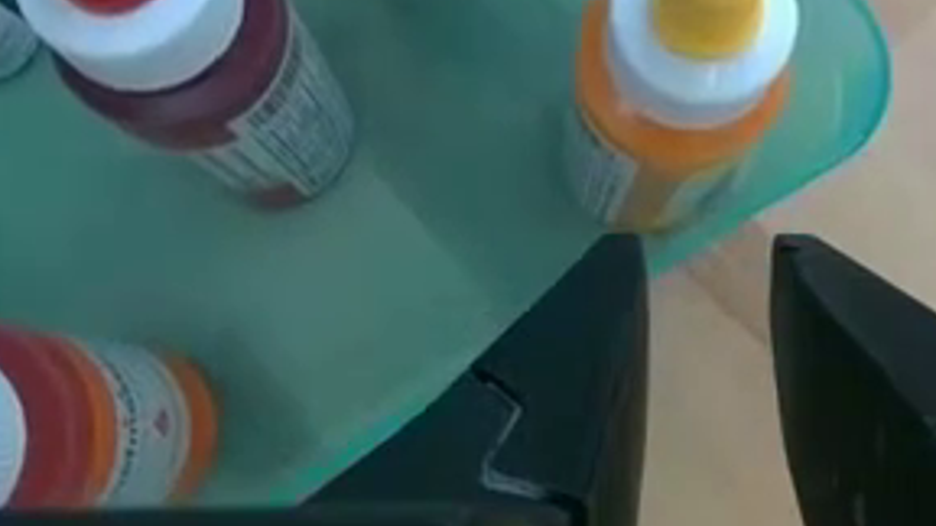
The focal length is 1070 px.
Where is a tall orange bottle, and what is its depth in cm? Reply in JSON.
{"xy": [693, 14], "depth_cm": 13.9}
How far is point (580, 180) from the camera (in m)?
0.22
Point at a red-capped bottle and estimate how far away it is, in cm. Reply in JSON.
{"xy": [167, 24], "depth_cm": 14.1}
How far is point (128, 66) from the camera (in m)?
0.14
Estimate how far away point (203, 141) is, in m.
0.17
